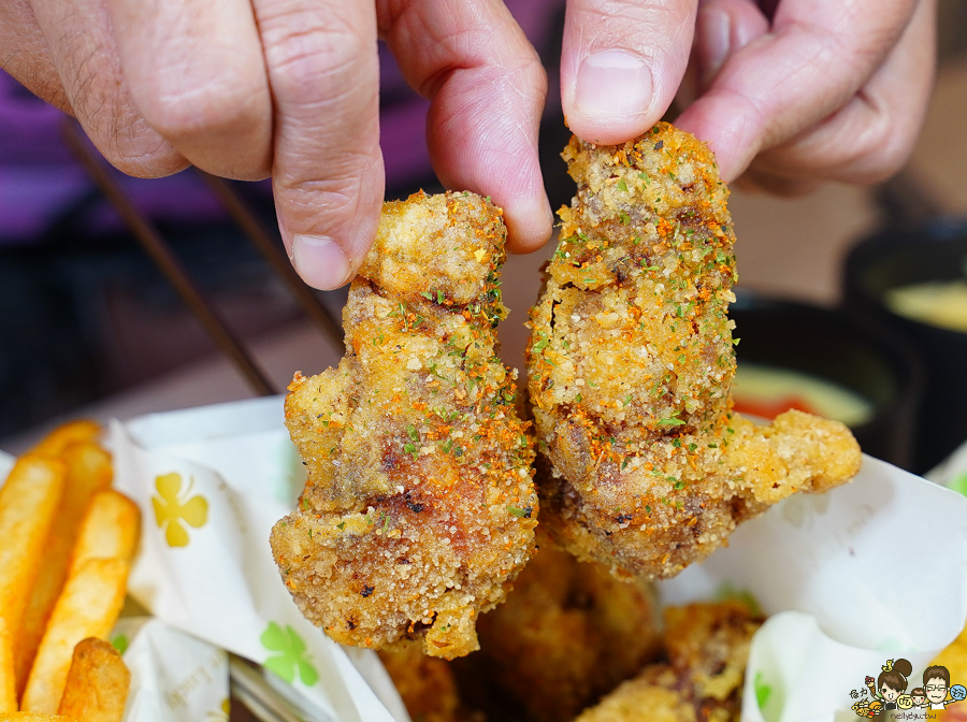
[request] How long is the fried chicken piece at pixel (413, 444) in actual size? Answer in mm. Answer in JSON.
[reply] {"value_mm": 72}
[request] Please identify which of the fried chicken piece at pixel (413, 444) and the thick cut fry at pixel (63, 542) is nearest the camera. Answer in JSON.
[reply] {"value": "fried chicken piece"}
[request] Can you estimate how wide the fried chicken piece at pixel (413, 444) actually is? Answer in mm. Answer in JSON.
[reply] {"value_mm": 39}
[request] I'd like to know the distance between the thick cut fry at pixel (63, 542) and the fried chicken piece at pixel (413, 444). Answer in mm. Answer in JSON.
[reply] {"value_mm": 91}
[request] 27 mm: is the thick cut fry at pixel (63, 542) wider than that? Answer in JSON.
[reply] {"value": false}
